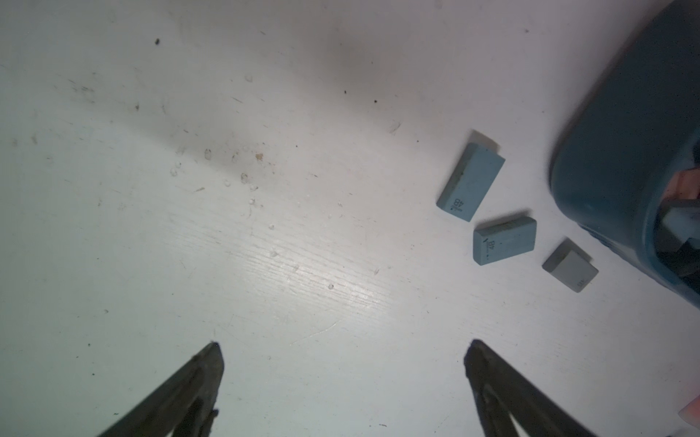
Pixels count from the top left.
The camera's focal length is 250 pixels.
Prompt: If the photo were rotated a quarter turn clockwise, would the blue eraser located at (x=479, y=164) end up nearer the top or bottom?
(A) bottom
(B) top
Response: A

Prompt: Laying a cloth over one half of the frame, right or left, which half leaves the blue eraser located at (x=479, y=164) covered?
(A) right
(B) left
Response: A

